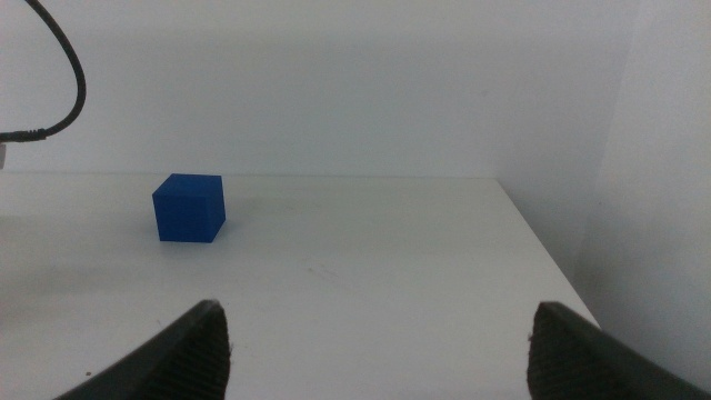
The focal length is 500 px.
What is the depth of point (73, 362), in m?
0.344
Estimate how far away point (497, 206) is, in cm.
59.3
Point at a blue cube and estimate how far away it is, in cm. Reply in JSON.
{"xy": [189, 199], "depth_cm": 47.6}
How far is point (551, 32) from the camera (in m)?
0.591
